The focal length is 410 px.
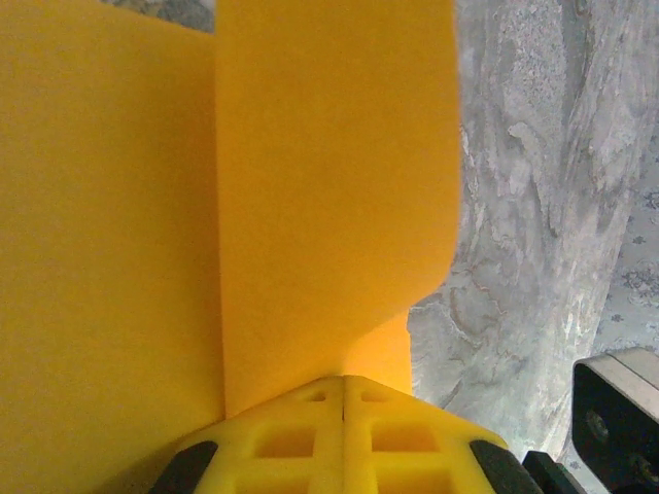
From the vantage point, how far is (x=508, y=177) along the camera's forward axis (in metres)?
0.152

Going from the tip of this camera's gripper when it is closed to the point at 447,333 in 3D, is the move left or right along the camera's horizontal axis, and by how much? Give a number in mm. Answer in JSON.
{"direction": "right", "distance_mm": 38}

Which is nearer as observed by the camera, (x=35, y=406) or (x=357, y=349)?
(x=35, y=406)

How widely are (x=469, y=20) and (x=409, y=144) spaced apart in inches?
1.92

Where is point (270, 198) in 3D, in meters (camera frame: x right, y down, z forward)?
(-0.010, -0.008, 0.064)

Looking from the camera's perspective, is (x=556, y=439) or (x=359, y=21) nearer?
(x=359, y=21)

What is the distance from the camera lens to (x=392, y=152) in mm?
80

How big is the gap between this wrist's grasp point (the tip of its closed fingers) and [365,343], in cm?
1.4

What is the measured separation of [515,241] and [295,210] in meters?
0.138

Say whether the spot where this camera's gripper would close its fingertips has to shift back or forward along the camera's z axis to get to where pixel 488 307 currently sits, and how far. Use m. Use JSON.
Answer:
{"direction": "forward", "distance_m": 0.075}

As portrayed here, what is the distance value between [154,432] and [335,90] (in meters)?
0.061

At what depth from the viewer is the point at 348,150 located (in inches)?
2.83

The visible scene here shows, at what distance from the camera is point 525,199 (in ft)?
0.571

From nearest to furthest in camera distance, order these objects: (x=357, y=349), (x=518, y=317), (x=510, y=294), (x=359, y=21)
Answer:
(x=359, y=21)
(x=357, y=349)
(x=510, y=294)
(x=518, y=317)

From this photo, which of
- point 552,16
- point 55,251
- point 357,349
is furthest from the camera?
point 552,16

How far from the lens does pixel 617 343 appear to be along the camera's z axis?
580mm

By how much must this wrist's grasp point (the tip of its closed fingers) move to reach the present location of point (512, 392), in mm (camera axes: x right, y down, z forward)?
(104, 51, 146)

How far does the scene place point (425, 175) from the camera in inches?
3.50

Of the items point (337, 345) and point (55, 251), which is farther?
point (337, 345)

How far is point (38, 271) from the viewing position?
1.79 inches

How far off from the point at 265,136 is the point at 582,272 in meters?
0.342

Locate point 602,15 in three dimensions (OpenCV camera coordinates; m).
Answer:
(0.135, -0.117, 0.201)

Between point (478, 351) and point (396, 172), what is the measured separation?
0.389 feet

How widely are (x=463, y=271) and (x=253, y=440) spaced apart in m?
0.097

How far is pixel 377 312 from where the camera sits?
0.298 ft

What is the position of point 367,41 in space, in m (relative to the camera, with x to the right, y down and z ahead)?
(0.006, -0.035, 0.069)

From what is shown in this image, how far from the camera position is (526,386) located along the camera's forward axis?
26.5 cm
